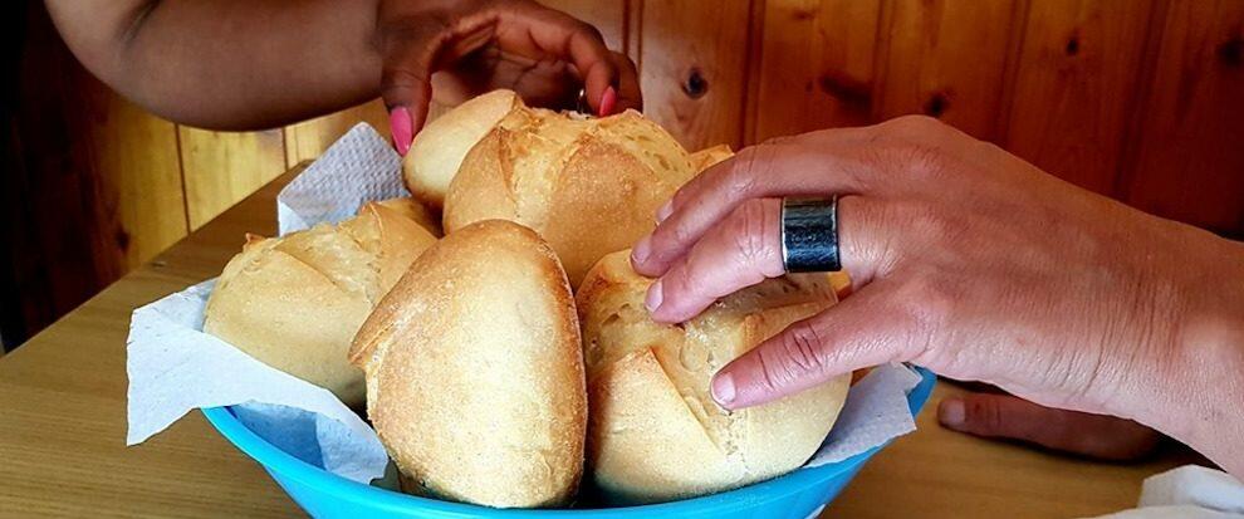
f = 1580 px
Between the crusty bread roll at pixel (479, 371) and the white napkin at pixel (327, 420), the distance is seven centimetres.
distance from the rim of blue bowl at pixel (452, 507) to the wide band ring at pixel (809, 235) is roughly thirteen centimetres
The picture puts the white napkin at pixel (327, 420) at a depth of fifty-one centimetres.
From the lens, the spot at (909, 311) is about forty-six centimetres away.
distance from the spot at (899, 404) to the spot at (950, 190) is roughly eight centimetres
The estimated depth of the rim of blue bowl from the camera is forty-seven centimetres.
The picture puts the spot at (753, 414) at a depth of forty-eight centimetres.
